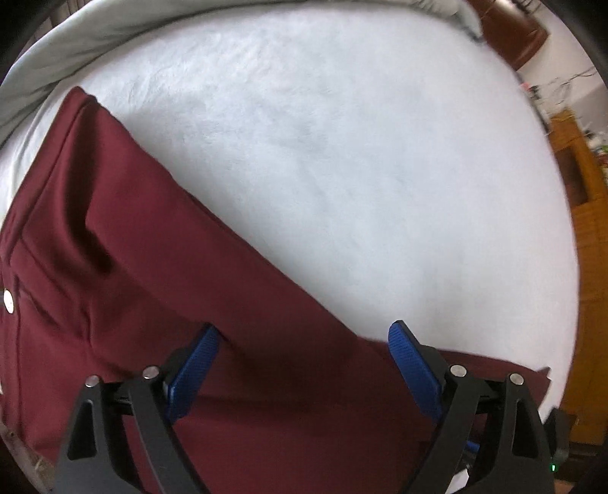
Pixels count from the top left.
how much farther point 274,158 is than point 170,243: 4.9 cm.
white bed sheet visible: 1.
